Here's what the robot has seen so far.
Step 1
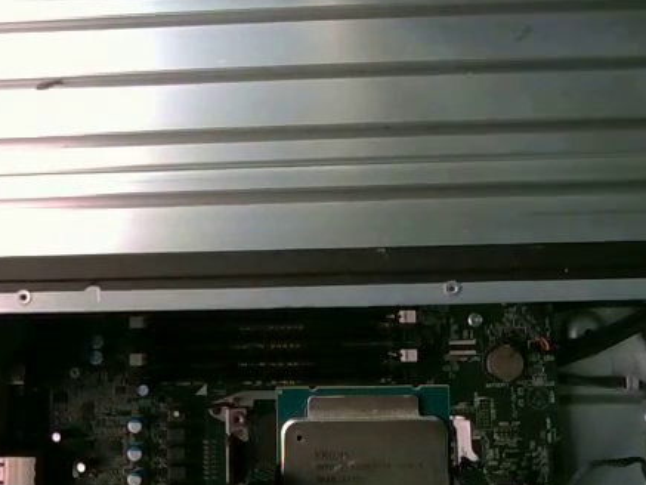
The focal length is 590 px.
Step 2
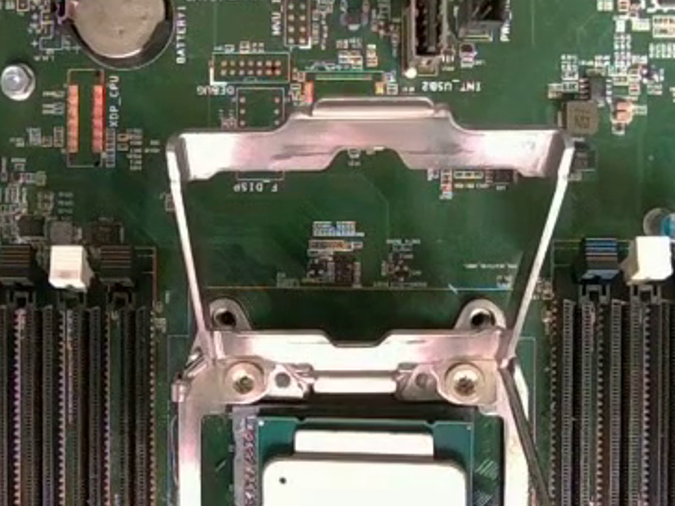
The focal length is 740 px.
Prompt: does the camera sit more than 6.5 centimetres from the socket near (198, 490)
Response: Yes.

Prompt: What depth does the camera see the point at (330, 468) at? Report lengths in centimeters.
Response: 15.2

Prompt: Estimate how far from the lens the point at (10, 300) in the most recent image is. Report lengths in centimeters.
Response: 14.7

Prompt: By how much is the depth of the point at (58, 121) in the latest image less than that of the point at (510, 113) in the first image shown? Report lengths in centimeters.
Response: 21.0

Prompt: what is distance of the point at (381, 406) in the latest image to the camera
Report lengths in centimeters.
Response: 15.8

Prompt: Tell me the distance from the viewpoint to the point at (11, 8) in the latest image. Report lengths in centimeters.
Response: 15.8

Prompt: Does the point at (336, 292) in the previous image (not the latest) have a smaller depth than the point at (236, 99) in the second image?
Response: No.

